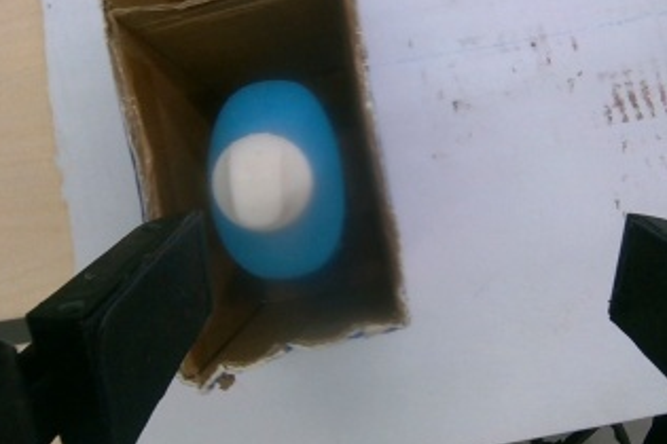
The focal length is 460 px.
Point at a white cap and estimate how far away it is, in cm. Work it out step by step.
Location: (263, 182)
Endpoints: (227, 147), (297, 217)
Span in the image = √((297 − 227)² + (217 − 147)²) = 99 px
Physical span ≈ 3.4 cm
Depth = focal length × physical span / span in the image = 460 × 3.4 / 99 = 15.8 cm
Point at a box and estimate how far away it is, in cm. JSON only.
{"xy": [231, 15], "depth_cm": 20.5}
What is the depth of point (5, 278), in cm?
36.0
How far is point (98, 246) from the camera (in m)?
0.35
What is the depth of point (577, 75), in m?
0.35
